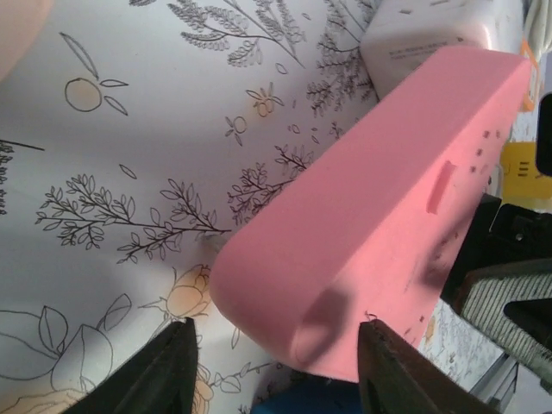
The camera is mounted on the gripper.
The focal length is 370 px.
What's the camera depth reading for pixel (151, 288)? (in cm)
=> 10.8
Pixel (306, 86) or pixel (78, 175), farther from camera?
=> pixel (306, 86)
Estimate how far from the lens pixel (337, 255) is. (in cm)
=> 9.1
Give me the depth of pixel (324, 278). (in cm)
=> 8.8
Could you estimate how far pixel (296, 159) is from the camera? (in cm)
=> 15.2
Is pixel (40, 327) at less than 4.1 centimeters from the camera? Return a boolean.
=> False
Report the point-to-point distance between pixel (40, 327) and pixel (324, 278). (in cm)
=> 6.8
